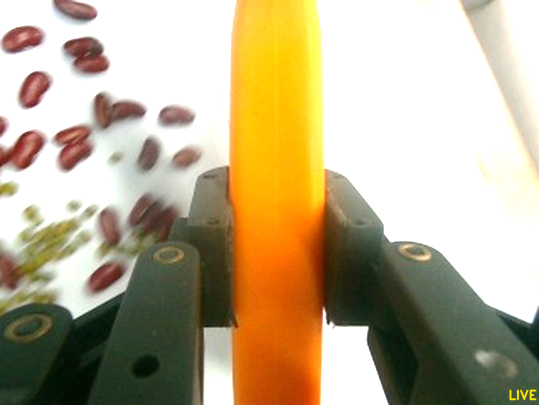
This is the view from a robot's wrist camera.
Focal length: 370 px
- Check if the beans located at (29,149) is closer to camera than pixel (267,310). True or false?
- False.
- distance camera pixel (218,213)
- 7.8 centimeters.
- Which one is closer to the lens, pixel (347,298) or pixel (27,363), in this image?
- Pixel (27,363).
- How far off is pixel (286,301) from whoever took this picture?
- 8.3 centimeters.
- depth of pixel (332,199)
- 8.7 centimeters.
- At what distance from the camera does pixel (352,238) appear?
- 7.6 centimeters.
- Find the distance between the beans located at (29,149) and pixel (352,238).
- 12.7 centimeters.
